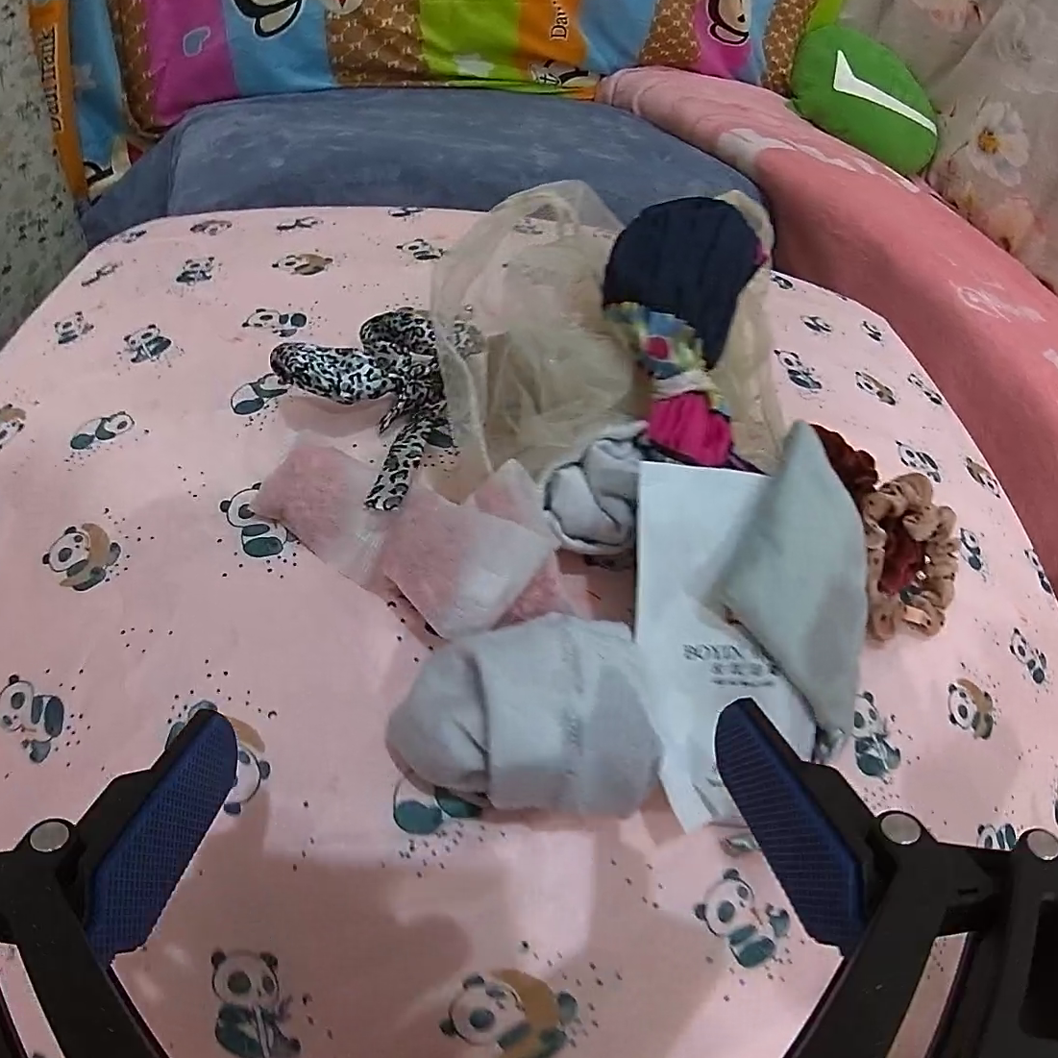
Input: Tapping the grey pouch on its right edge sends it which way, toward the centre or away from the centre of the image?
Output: toward the centre
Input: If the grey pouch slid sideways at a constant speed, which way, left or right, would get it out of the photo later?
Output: left
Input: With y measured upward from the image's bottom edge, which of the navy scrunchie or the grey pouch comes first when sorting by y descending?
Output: the navy scrunchie
